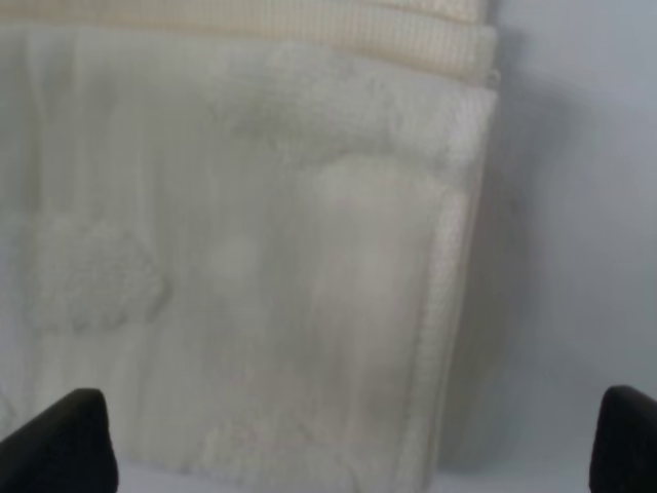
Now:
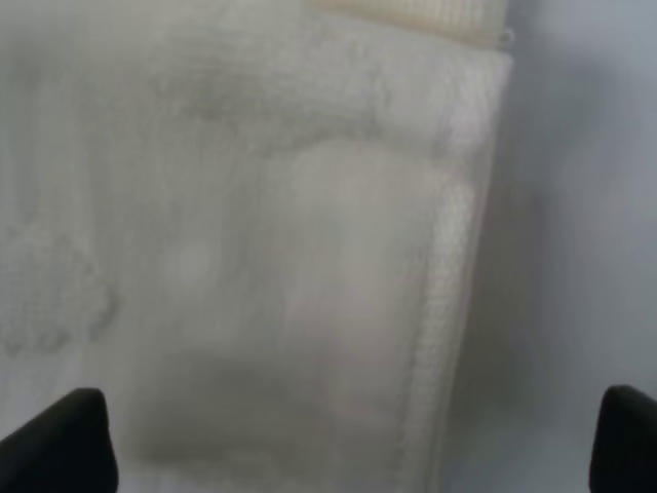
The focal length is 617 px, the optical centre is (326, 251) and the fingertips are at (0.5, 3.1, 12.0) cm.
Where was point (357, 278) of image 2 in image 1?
[368, 268]
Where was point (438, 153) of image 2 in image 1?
[438, 167]
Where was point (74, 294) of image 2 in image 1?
[134, 280]
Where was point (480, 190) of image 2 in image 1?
[473, 198]
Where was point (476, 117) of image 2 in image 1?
[469, 139]
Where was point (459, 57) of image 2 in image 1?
[455, 91]
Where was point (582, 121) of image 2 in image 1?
[558, 142]
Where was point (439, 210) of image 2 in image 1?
[439, 214]
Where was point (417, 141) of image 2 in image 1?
[421, 157]
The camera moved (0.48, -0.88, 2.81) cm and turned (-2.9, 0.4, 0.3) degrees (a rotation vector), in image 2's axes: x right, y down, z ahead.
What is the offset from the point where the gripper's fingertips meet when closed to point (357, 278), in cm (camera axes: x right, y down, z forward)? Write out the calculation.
Same point in image 1: (368, 268)
Lens distortion: small
With the camera's turn undone = (368, 268) rotated by (2.9, -0.4, -0.3) degrees = (364, 237)
Disparity in y = 237 - 278 = -41 px
Pixels from centre = 237 - 251 = -14 px
Depth = (focal length * move down - pixels from centre * move ahead) / disparity = (617 * (-0.88) - (-14) * 2.81) / (-41) = (-542.96 - (-39.34)) / (-41) = -503.62 / (-41) = 12.3 cm
Right of the camera = (x - centre x) * depth / focal length = (357 - 326) * 12.3 / 617 = 0.6 cm
Down from the camera = (y - centre y) * depth / focal length = (278 - 251) * 12.3 / 617 = 0.5 cm
From the fingertips = (right, down, depth) - fingertips = (0.6, 0.5, 12.3) - (0.5, 3.1, 12.0) = (0.1, -2.6, 0.3) cm
Would the fingertips close on that exact spot? no
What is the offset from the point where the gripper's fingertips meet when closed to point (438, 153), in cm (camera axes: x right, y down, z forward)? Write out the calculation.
Same point in image 1: (438, 167)
Lens distortion: small
With the camera's turn undone = (438, 167) rotated by (2.9, -0.4, -0.3) degrees = (434, 134)
Disparity in y = 134 - 153 = -19 px
Pixels from centre = 134 - 251 = -117 px
Depth = (focal length * move down - pixels from centre * move ahead) / disparity = (617 * (-0.88) - (-117) * 2.81) / (-19) = (-542.96 - (-328.77)) / (-19) = -214.19 / (-19) = 11.3 cm
Right of the camera = (x - centre x) * depth / focal length = (438 - 326) * 11.3 / 617 = 2.1 cm
Down from the camera = (y - centre y) * depth / focal length = (153 - 251) * 11.3 / 617 = -1.8 cm
From the fingertips = (right, down, depth) - fingertips = (2.1, -1.8, 11.3) - (0.5, 3.1, 12.0) = (1.6, -4.9, -0.7) cm
Would the fingertips close on that exact spot? no
